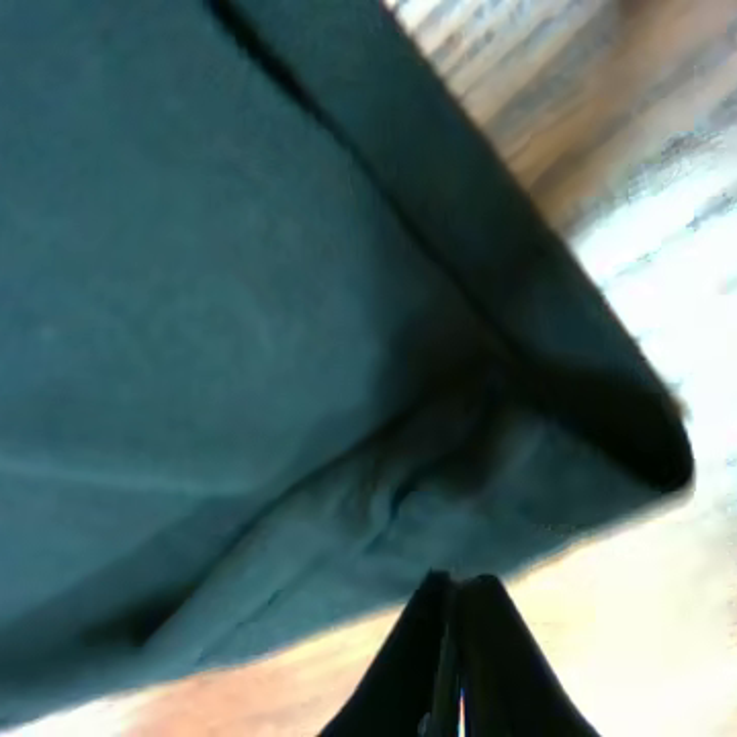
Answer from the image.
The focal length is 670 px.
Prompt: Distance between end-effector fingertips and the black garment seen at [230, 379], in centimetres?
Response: Distance is 5.6cm.

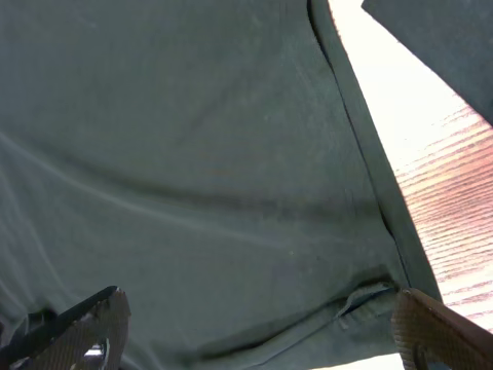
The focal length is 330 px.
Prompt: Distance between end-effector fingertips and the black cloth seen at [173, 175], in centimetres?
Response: Distance is 20.3cm.

